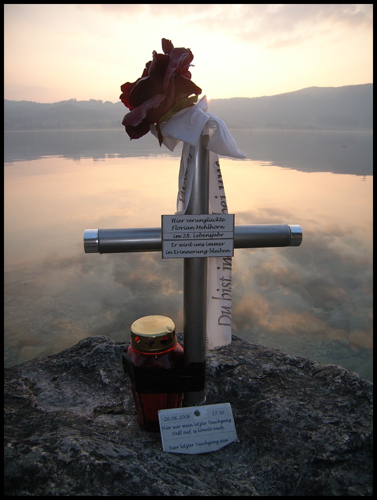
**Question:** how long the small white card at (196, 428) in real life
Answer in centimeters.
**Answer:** Roughly 11 cm at its longest.

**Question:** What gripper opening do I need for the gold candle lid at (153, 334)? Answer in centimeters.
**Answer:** About 6 cm across.

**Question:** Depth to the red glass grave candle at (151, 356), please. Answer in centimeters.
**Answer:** 76 cm.

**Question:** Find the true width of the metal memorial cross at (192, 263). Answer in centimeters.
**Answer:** Best guess: 32 cm.

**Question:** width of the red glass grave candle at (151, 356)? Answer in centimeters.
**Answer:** Somewhere near 7 cm.

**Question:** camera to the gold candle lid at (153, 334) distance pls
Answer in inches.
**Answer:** It's 29 in away.

